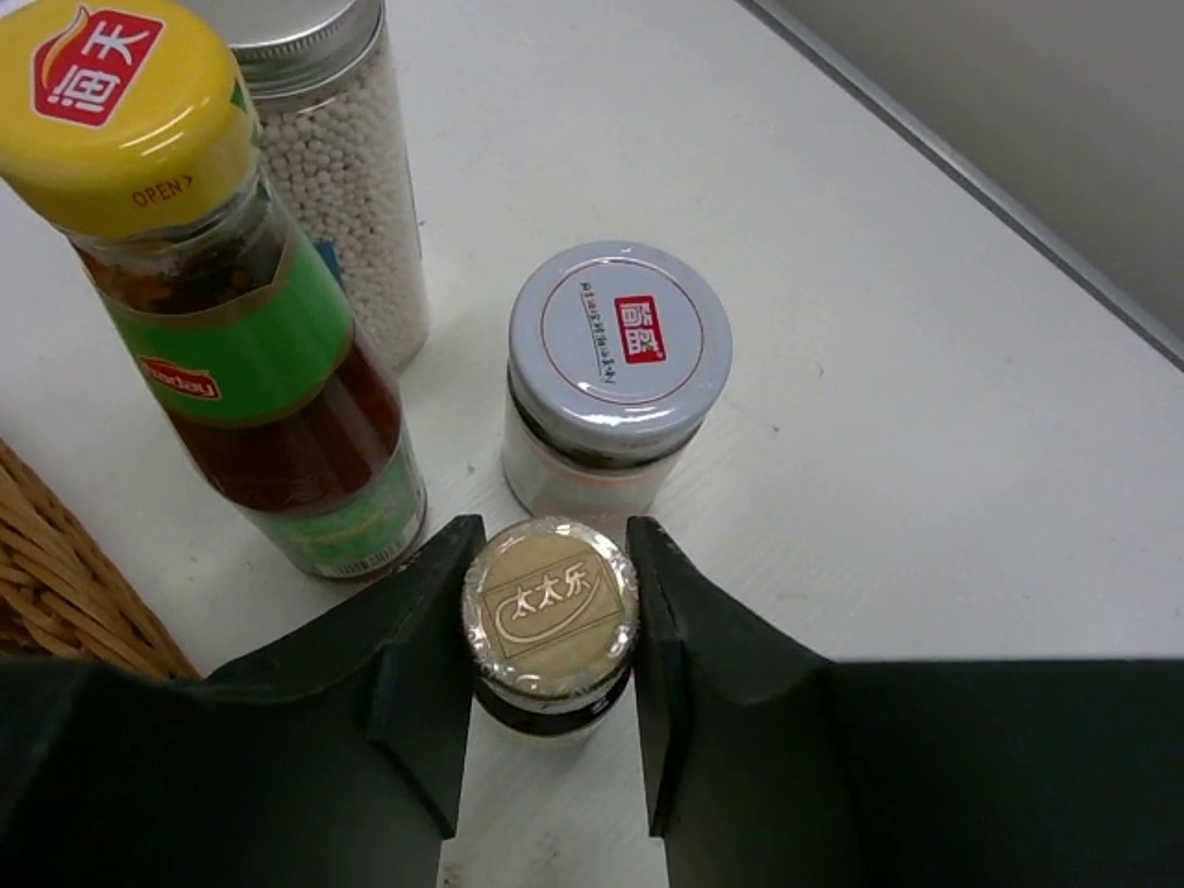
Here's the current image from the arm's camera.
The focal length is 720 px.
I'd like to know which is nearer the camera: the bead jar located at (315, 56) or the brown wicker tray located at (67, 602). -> the bead jar
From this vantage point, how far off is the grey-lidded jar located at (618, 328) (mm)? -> 196 mm
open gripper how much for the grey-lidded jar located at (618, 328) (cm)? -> 5.6 cm
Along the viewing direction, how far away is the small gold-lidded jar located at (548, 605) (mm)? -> 107 mm
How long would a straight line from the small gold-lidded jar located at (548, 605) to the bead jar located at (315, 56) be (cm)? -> 13.0 cm
